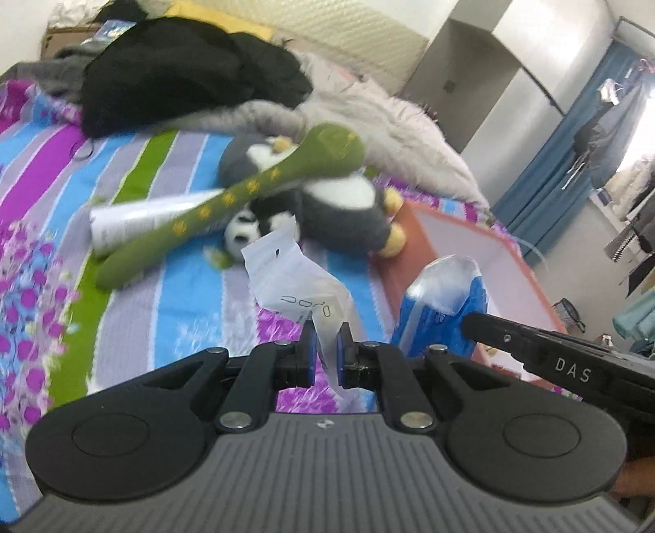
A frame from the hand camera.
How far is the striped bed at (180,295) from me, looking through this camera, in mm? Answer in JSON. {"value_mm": 330}
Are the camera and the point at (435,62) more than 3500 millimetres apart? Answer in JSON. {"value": false}
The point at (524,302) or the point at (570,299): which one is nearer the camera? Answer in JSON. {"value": "point at (524,302)"}
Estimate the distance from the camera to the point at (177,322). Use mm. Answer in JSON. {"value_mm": 305}
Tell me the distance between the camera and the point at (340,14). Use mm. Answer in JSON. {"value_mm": 1430}
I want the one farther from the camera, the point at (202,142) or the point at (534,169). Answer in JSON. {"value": "point at (534,169)"}
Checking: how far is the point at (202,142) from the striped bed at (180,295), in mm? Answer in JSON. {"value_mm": 346}
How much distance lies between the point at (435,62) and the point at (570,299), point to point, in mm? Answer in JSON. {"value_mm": 2059}
